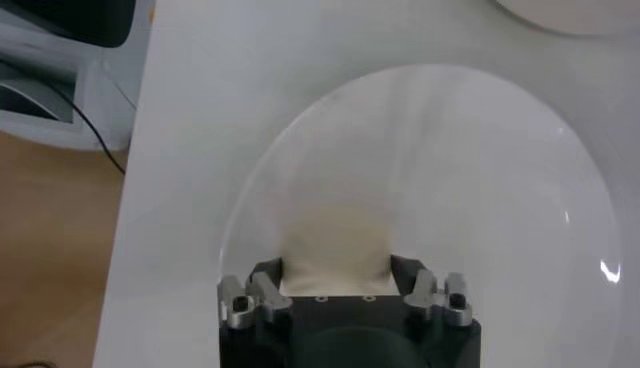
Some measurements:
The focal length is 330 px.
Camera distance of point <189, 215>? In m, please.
About 0.233 meters.

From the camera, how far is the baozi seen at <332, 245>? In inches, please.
About 9.3 inches.

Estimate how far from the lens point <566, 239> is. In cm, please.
About 26.9 centimeters.

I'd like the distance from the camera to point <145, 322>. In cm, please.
About 23.0 centimeters.

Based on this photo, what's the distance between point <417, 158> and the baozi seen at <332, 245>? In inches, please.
About 3.6 inches.

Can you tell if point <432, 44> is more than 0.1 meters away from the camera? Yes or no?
Yes.

